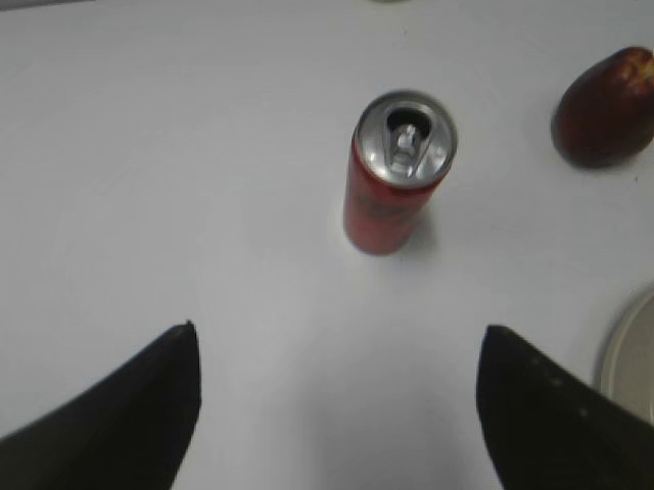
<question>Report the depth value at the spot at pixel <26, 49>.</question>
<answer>Approx. 16.0in.</answer>
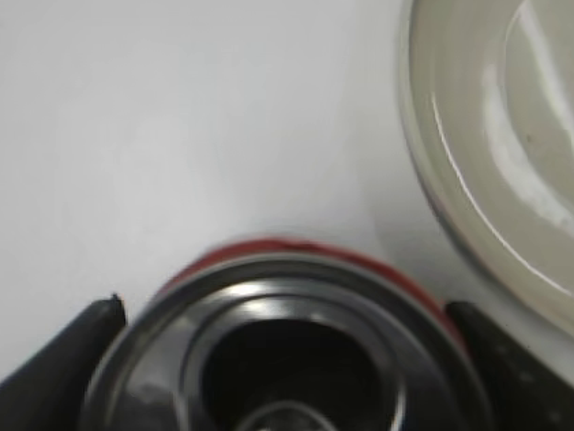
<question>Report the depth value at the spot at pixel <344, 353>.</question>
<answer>Approx. 3.4in.</answer>
